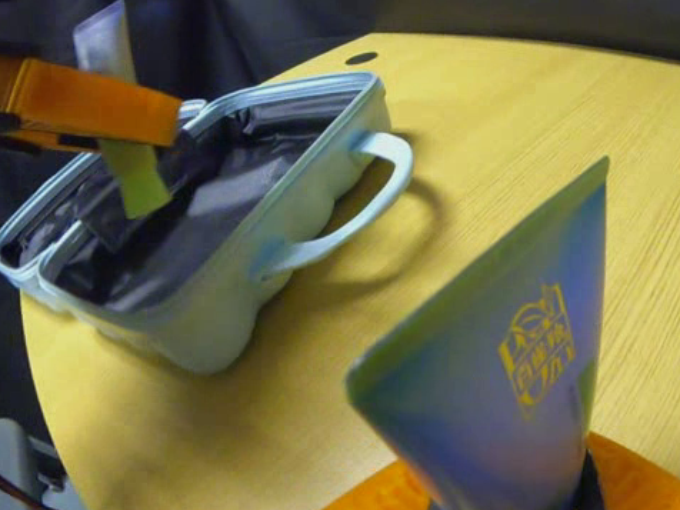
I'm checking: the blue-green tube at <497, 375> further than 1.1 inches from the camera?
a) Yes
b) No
a
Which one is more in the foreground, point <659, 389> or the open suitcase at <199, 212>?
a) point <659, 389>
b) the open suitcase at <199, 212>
a
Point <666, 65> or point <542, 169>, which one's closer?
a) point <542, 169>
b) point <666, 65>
a
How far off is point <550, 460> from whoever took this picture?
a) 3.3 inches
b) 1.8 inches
a
